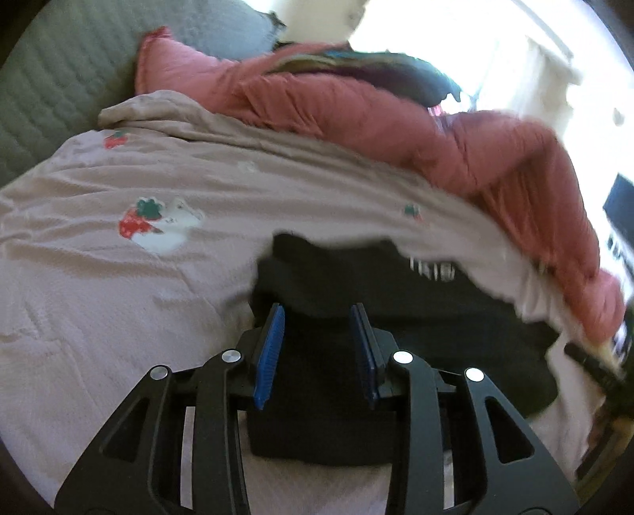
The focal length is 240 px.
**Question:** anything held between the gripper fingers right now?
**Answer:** No, the fingers are open and empty

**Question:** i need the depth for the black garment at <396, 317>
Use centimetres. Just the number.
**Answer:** 19.5

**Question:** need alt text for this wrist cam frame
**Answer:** An open black gripper with blue-tipped fingers faces clothing on an unmade bed.

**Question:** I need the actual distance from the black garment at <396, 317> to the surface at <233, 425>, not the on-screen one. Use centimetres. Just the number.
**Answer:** 17.0

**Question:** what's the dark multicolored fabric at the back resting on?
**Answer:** It's lying on top of the bunched-up coral pink bedding.

